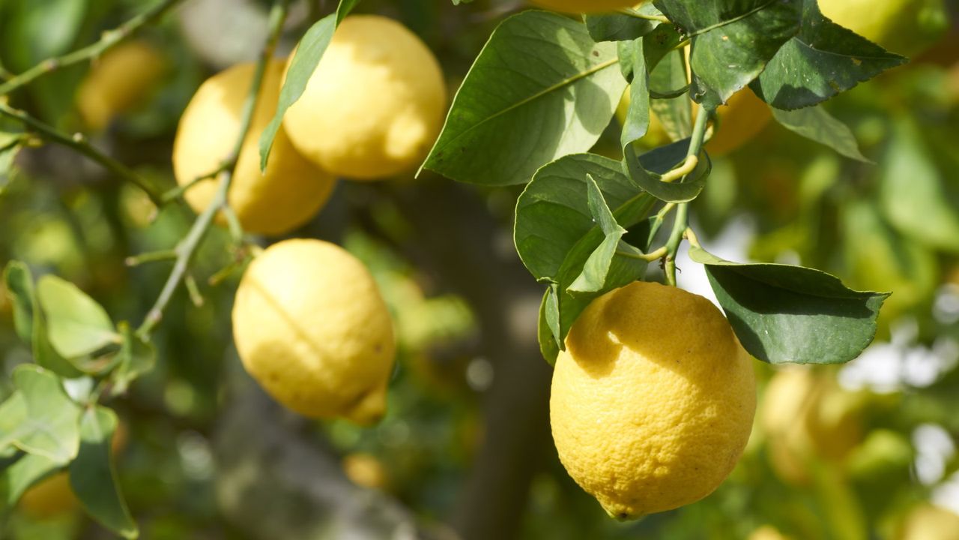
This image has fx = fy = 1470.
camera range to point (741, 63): 19 inches.
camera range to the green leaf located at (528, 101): 22 inches.
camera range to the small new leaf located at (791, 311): 20 inches.
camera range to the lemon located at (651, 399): 20 inches.
